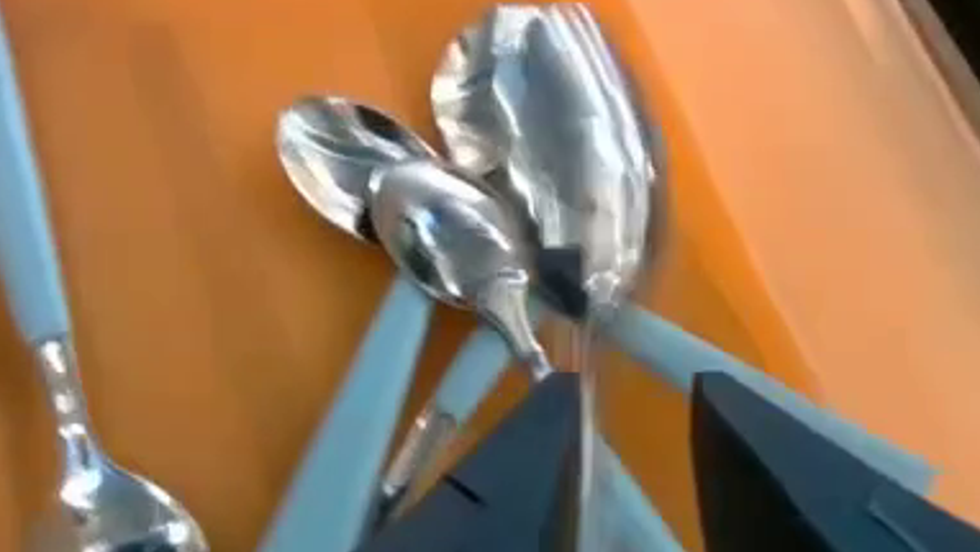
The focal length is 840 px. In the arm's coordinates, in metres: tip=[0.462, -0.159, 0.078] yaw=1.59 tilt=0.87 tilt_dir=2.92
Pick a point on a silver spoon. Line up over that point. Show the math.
Silver spoon: at (560, 142)
Spot straight below the gripper: (530, 532)
Offset right in the picture ≈ -0.006 m (measured in the arm's xy plane; from this camera angle, the point appears right of the landing spot)
Offset up in the picture ≈ 0.069 m
Picture right, in the arm's axes = (cos(yaw), sin(yaw)) = (cos(1.59), sin(1.59)) = (-0.019, 1.000)
Picture up, in the arm's axes = (-sin(yaw), cos(yaw)) = (-1.000, -0.019)
Move = offset right × picture right + offset up × picture up = -0.006 × (-0.019, 1.000) + 0.069 × (-1.000, -0.019) = (-0.069, -0.007) m
New position = tip + move = (0.462, -0.159) + (-0.069, -0.007) = (0.393, -0.166) m
Distance to move = √((-0.069)² + (-0.007)²) = 0.069 m
Lined up before the move (within 0.02 m)? 0.069 ≥ 0.02, so no
